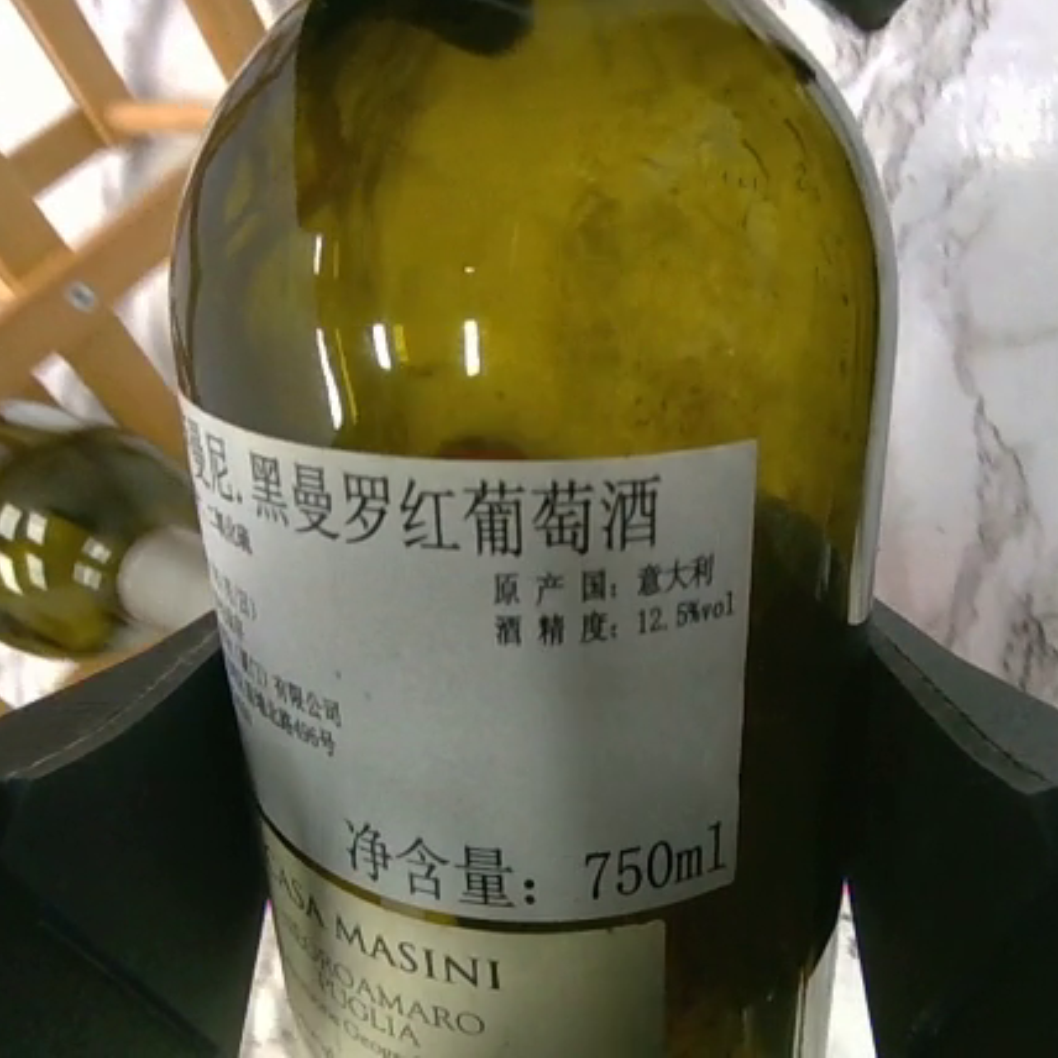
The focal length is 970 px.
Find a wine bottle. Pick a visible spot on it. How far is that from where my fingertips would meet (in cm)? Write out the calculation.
Where the fingertips would meet: pixel (562, 600), depth ≈ 14.9 cm
Wine bottle: pixel (530, 285), depth ≈ 7.2 cm
Forward = object depth − fingertip depth = 7.2 − 14.9 = -7.7 cm
Right of the fingertips ≈ 0.1 cm
Down from the fingertips ≈ -3.3 cm
Distance = √(forward² + right² + down²) = √((-7.7)² + 0.1² + (-3.3)²) = 8.4 cm
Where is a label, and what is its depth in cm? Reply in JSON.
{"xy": [485, 656], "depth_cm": 7.9}
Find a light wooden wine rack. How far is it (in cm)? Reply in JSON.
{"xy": [40, 302], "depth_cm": 28.2}
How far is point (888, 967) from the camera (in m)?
0.106
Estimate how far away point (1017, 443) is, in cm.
23.2
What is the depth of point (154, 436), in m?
0.322
